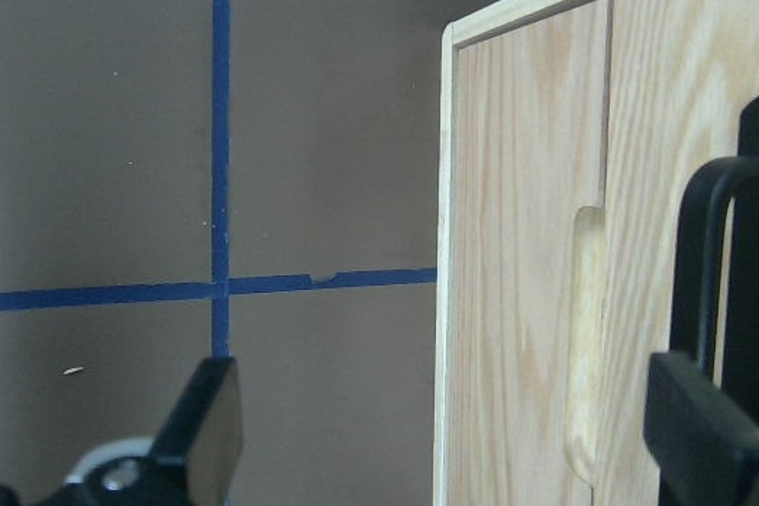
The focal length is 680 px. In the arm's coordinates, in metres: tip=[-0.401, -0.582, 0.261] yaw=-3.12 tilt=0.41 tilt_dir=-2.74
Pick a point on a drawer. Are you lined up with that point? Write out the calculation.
Drawer: at (656, 158)
Spot straight below the gripper: (260, 259)
Offset right in the image ≈ 0.113 m
Offset up in the image ≈ 0.053 m
Image right, in the arm's axes = (cos(yaw), sin(yaw)) = (cos(-3.12), sin(-3.12)) = (-1.000, -0.022)
Image up, in the arm's axes = (-sin(yaw), cos(yaw)) = (0.022, -1.000)
Move = offset right × image right + offset up × image up = 0.113 × (-1.000, -0.022) + 0.053 × (0.022, -1.000) = (-0.112, -0.055) m
Target = tip + move = (-0.401, -0.582) + (-0.112, -0.055) = (-0.513, -0.637) m
Distance to move = √((-0.112)² + (-0.055)²) = 0.125 m
Lined up (within 0.02 m)? 0.125 ≥ 0.02, so no
